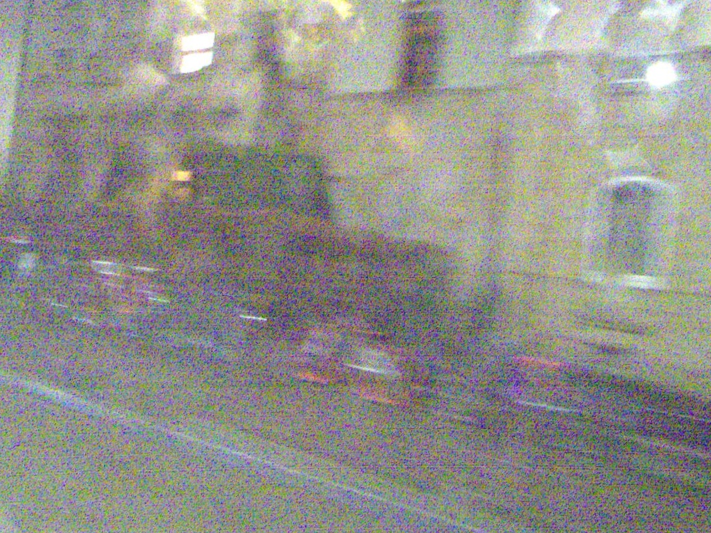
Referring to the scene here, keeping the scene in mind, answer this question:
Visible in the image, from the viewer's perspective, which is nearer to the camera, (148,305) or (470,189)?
(148,305)

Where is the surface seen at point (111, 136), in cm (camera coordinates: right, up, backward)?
(-624, 324, -1809)

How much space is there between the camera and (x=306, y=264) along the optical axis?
8.74 meters

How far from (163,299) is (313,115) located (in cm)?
744

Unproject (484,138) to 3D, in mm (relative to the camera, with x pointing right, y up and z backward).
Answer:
(2691, 2551, -13495)

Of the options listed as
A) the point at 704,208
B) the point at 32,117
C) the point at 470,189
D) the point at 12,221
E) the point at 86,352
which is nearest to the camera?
the point at 86,352

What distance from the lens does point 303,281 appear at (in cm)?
877

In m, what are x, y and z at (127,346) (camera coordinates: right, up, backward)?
(-3.03, -1.05, -9.34)

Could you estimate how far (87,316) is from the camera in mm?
10413

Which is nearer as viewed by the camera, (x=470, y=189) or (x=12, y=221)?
(x=470, y=189)

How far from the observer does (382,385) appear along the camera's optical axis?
7236 mm

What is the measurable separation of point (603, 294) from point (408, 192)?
16.5 feet

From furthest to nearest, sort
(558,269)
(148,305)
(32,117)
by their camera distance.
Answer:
(32,117) → (558,269) → (148,305)

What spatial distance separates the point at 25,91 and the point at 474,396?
24.1m

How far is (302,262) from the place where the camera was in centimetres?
874

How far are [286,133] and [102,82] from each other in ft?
30.4

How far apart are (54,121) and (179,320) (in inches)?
504

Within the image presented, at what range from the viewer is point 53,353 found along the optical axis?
8229mm

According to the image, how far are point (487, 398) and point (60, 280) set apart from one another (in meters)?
8.06

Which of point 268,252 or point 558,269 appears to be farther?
point 558,269

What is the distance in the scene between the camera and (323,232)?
350 inches

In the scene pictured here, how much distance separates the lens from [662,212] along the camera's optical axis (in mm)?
11672

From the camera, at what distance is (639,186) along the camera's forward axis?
12.1m
